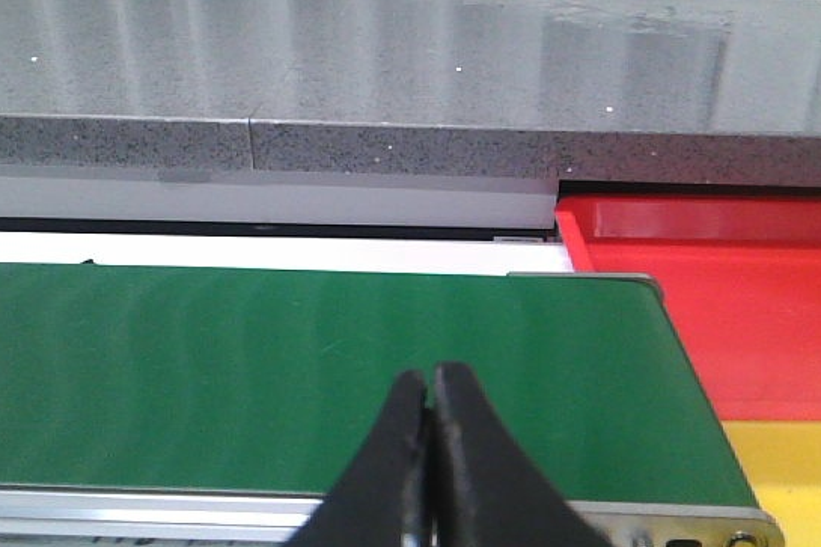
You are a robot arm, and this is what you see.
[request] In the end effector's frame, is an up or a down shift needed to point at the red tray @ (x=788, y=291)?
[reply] down
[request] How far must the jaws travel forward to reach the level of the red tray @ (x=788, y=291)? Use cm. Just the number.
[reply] 34.0
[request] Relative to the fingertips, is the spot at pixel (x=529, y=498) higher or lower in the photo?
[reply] lower
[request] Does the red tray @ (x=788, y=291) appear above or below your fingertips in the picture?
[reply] above
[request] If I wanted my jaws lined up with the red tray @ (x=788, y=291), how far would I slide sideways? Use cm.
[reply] right by 23.8
